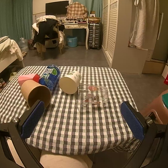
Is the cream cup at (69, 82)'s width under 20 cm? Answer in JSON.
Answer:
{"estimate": true}
